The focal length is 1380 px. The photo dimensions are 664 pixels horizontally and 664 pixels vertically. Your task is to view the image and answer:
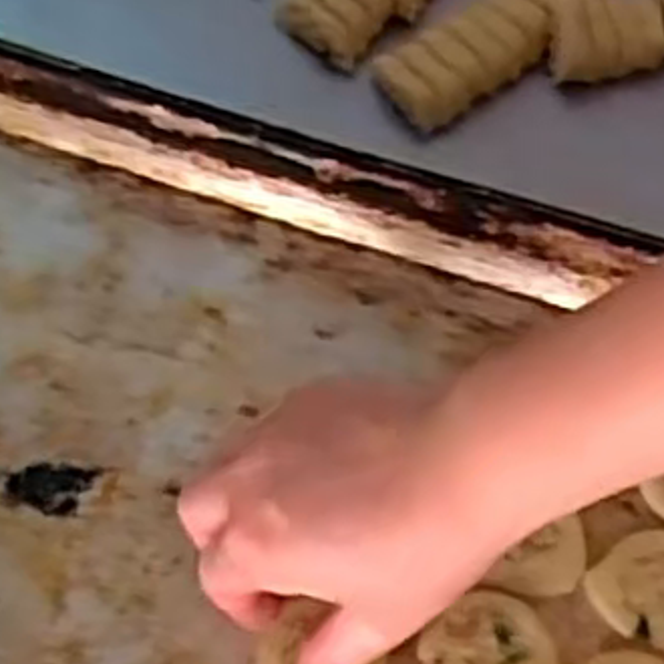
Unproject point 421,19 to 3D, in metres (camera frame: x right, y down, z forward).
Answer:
(0.046, -0.159, 0.696)

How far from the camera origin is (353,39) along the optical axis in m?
0.68

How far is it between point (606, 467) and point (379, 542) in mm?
78

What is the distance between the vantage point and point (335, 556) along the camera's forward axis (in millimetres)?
456

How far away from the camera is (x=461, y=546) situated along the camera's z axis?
1.466 ft

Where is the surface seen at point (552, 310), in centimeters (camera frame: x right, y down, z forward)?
(9.6, -0.9, 59.6)

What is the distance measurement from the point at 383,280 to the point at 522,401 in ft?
0.61

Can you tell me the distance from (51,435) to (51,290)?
0.07 meters

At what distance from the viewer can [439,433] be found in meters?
0.44

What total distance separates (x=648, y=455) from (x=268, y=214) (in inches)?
9.82

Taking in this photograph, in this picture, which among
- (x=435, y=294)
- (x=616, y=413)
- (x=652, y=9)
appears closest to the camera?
(x=616, y=413)

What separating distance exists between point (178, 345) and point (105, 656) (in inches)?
5.31

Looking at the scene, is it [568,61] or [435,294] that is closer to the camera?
[435,294]

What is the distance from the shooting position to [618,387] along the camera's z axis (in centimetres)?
41.8

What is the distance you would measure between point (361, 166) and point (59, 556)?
0.660 ft

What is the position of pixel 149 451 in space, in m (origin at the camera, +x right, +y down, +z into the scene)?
(-0.075, 0.049, 0.574)

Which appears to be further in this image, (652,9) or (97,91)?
(652,9)

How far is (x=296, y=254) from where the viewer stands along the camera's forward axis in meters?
0.61

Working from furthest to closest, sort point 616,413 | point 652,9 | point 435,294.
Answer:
1. point 652,9
2. point 435,294
3. point 616,413

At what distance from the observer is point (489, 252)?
58.8 centimetres

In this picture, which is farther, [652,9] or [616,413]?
[652,9]

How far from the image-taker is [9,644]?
0.54 metres

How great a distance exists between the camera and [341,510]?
0.45 metres
